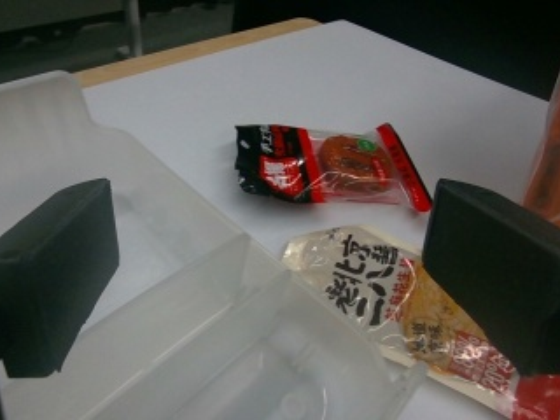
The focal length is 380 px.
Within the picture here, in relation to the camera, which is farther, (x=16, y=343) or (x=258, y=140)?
(x=258, y=140)

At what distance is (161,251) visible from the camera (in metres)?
0.25

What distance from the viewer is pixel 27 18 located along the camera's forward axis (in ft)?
4.68

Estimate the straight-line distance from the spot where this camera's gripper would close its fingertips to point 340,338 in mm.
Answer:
92

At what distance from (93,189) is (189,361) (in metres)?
0.10

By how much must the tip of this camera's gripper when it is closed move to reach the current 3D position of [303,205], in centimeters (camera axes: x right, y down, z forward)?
(1.8, -0.5, 18.4)

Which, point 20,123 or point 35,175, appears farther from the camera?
point 35,175

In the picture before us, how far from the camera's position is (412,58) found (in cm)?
54.8

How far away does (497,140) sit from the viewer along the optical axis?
0.41 m

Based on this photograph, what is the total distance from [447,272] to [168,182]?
0.575 ft

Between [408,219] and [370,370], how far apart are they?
0.16 meters

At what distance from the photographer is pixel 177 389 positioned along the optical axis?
16.4cm

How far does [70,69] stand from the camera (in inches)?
65.83

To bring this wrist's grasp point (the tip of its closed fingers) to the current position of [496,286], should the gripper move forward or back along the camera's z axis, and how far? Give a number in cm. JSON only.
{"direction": "back", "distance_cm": 3.2}

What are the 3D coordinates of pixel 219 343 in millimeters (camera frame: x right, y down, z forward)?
(-27, 60, 170)

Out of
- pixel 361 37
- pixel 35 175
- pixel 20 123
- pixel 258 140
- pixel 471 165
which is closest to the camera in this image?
pixel 20 123

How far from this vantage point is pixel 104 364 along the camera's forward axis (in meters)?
0.16

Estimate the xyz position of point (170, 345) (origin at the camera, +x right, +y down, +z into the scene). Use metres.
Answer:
(-0.058, 0.072, 0.196)

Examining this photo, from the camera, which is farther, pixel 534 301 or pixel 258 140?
pixel 258 140

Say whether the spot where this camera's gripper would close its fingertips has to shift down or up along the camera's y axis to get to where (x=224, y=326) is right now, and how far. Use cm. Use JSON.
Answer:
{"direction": "down", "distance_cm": 4.8}

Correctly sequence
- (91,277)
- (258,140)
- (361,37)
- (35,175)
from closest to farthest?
(91,277), (35,175), (258,140), (361,37)

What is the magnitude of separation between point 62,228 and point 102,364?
0.391 ft

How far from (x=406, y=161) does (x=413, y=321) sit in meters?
0.15

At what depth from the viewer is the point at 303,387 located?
0.20m

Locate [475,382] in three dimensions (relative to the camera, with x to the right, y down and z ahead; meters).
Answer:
(0.102, 0.091, 0.208)

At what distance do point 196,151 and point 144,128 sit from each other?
5.7 centimetres

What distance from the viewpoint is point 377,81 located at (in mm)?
479
